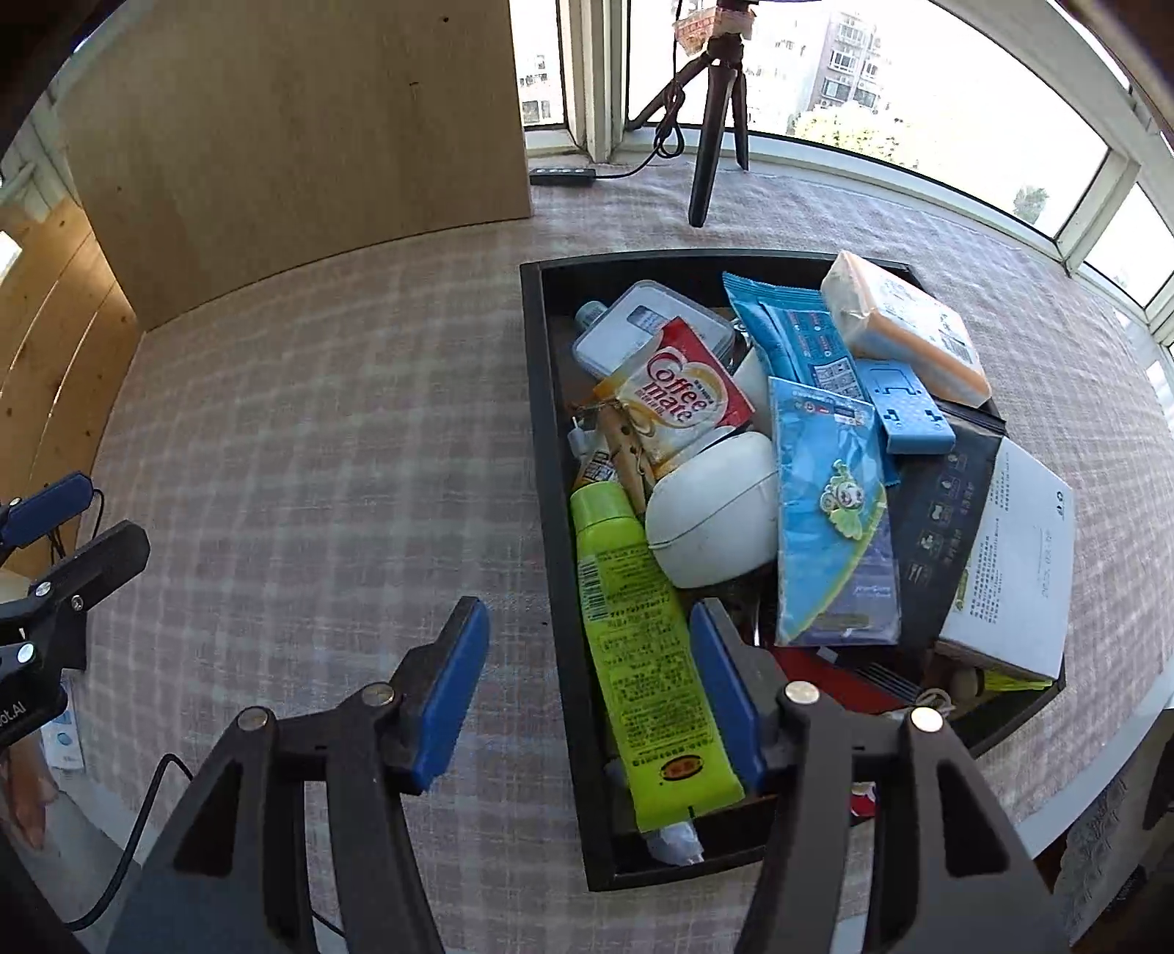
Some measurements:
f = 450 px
blue cartoon packet (x, y) = <833, 514>
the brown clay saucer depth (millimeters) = No brown clay saucer in this image.
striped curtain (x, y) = No striped curtain visible.
width of the white oval case (millimeters) = 52
